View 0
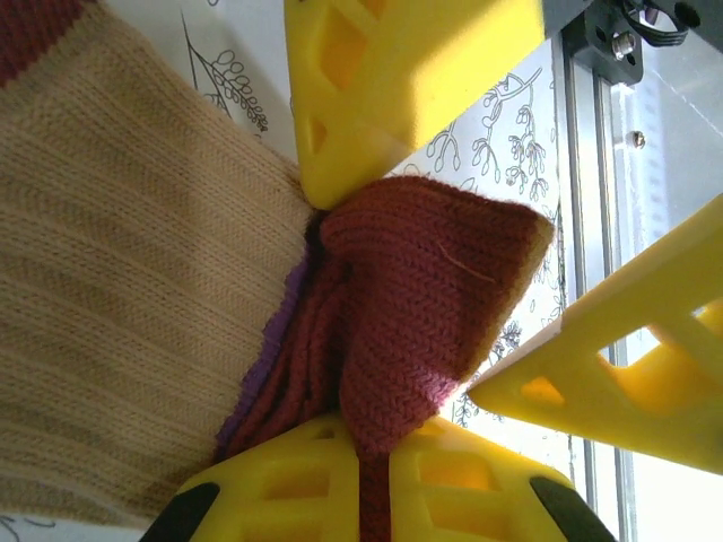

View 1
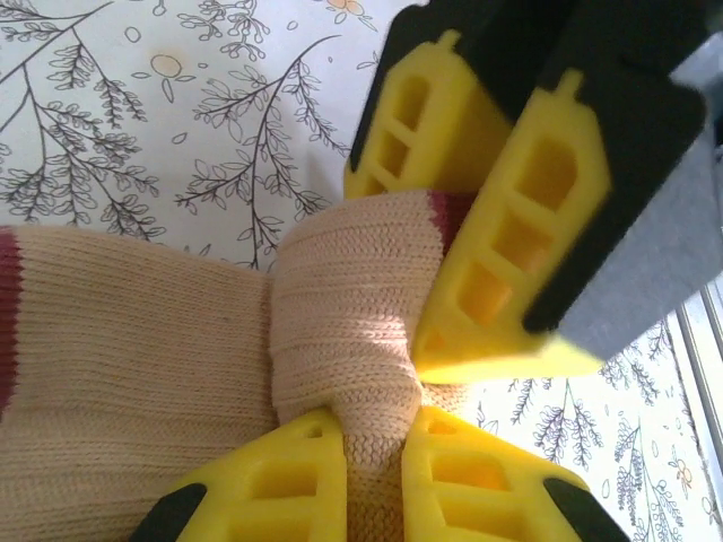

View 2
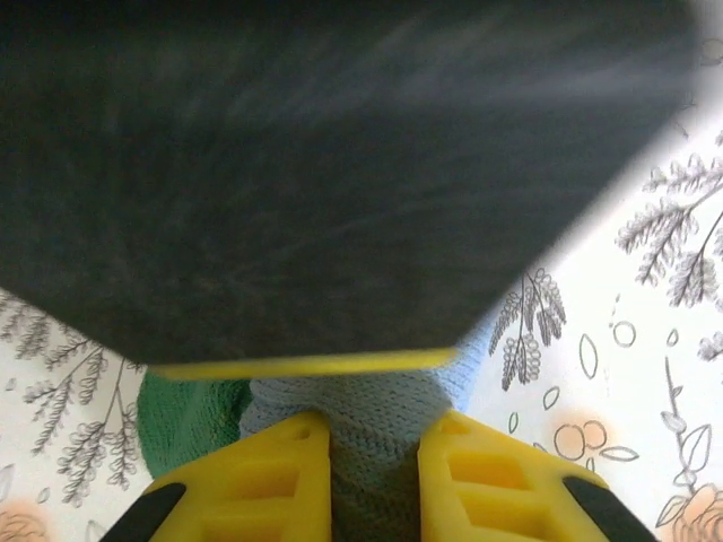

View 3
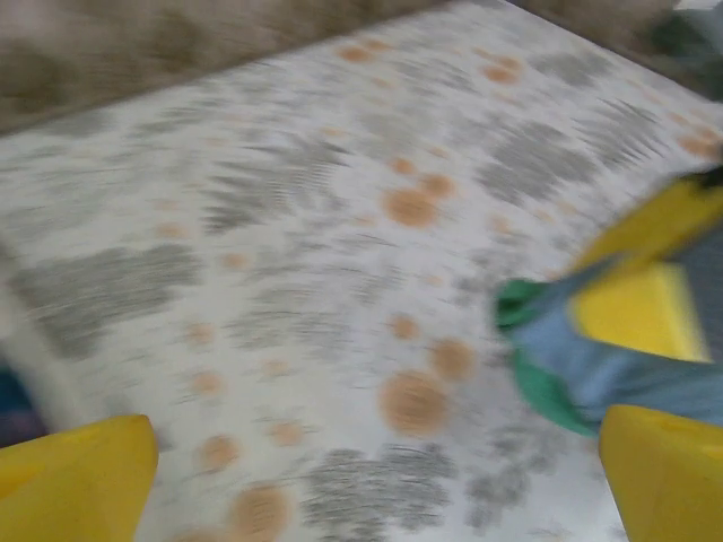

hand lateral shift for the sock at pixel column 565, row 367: 2.9 inches to the right.
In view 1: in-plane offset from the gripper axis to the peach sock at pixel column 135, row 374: 2.0 inches to the left, then 0.4 inches up.
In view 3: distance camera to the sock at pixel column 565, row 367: 6.6 inches.
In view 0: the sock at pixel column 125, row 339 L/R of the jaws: Left.
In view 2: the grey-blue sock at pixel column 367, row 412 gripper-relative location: 0.1 inches to the left, then 0.5 inches up, then 0.3 inches back.
